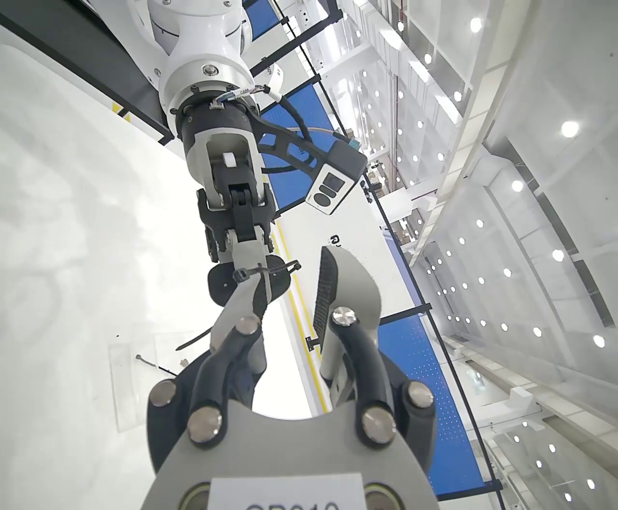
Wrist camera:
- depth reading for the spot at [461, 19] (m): 2.28
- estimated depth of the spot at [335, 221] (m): 1.62
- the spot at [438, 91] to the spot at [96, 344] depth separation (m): 2.70
